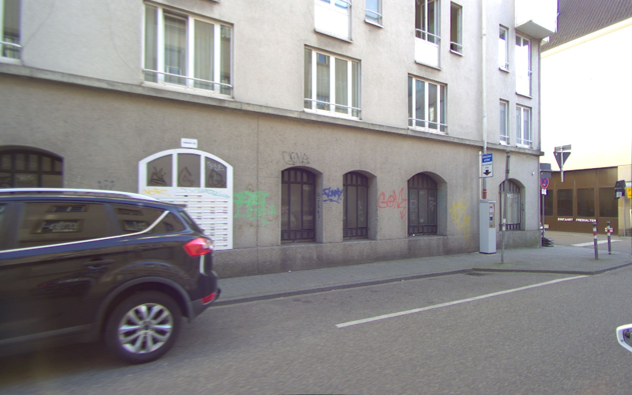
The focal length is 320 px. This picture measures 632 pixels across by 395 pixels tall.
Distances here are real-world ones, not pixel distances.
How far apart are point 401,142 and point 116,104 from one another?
274 inches

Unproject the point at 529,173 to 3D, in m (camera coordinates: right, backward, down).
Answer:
(8.26, -12.71, -0.98)

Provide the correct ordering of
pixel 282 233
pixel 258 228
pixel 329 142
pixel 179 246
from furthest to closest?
pixel 282 233, pixel 329 142, pixel 258 228, pixel 179 246

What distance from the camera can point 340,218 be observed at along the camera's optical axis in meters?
8.64

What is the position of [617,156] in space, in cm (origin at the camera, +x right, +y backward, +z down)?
(1820, -1973, -254)

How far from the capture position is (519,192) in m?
12.5

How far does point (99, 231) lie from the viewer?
322cm

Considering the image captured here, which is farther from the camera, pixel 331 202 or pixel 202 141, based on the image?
pixel 331 202

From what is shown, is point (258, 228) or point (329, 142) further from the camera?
point (329, 142)

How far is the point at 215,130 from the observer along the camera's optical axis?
6712mm

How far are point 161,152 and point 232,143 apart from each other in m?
1.40

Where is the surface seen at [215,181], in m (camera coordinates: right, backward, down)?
(-2.13, -6.71, -0.36)

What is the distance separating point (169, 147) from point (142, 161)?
539 mm

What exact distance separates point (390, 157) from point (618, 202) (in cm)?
1909

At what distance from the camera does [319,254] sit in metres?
7.87

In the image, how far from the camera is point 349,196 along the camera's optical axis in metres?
10.2

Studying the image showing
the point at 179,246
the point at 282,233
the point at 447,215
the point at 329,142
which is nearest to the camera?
the point at 179,246

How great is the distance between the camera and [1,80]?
5.09 metres

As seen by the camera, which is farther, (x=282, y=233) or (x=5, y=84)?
(x=282, y=233)

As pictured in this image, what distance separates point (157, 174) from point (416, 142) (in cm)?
699

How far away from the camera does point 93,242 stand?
3148 mm

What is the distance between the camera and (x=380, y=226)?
350 inches

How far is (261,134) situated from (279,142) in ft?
1.51
